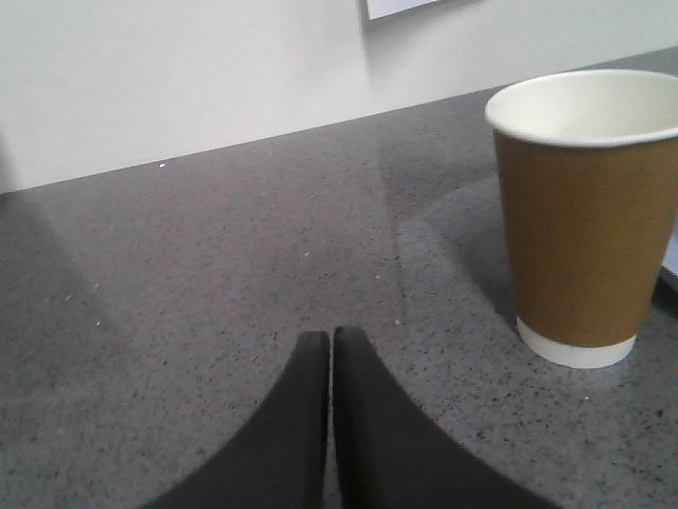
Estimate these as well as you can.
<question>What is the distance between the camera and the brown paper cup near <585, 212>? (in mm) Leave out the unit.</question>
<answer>213</answer>
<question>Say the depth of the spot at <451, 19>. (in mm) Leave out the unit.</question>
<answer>589</answer>
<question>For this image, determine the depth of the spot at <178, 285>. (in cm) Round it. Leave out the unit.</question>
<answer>37</answer>
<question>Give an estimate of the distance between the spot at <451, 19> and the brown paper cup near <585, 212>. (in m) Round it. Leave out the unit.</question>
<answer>0.44</answer>
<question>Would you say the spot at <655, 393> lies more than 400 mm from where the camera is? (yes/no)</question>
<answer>No.</answer>
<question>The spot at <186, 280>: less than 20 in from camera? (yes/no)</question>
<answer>Yes.</answer>
